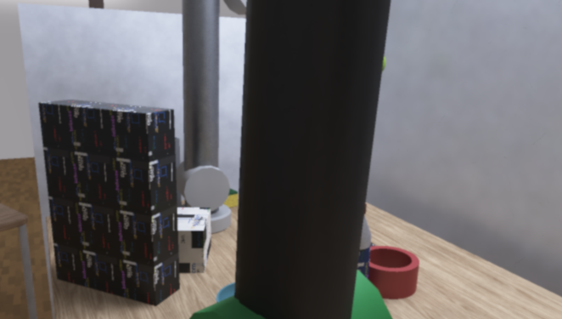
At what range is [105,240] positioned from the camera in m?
0.71

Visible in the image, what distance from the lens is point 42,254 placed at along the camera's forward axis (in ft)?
8.55

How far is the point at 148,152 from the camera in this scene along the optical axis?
0.65 m

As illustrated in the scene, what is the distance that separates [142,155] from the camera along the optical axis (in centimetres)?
65.1

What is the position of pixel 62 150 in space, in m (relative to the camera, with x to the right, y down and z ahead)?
(-0.323, -0.012, 0.711)

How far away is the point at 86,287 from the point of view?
0.75 meters

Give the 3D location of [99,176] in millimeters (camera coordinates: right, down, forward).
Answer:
(-261, 25, 691)

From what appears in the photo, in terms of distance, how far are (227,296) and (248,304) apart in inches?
16.62

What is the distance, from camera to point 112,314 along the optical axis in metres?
0.68

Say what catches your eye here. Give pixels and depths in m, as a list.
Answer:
- box (193, 238): 0.789 m

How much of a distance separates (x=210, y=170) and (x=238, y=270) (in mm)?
667

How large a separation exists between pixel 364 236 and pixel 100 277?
0.41 metres

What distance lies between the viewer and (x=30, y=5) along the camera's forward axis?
43.26 inches

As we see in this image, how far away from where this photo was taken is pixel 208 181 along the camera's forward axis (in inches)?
37.56

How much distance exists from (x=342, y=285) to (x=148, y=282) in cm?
49.0
